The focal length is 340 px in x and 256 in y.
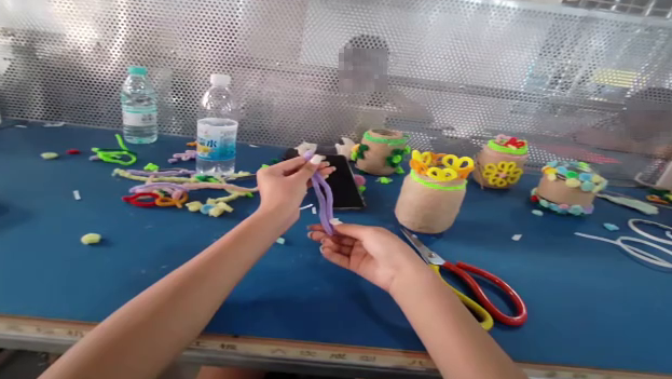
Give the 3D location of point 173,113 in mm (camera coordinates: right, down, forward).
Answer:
(-412, -257, 841)

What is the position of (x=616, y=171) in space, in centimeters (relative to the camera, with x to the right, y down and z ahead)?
(85.8, -7.6, 104.0)

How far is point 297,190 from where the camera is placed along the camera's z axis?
0.406 metres

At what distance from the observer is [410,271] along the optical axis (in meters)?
0.351

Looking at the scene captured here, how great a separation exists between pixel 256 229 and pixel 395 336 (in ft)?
0.610

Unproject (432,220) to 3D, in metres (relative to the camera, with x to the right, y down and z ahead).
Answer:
(0.140, 0.055, 0.515)

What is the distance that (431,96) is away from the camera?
1.437 m

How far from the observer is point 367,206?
23.27 inches

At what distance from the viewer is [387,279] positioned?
1.178ft

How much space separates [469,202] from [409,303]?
410 mm

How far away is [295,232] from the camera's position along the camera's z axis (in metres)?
0.488

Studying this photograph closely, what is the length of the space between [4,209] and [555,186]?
86.8 cm

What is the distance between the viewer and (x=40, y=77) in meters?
0.767

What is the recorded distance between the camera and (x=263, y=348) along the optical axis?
338mm

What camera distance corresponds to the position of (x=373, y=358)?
342mm
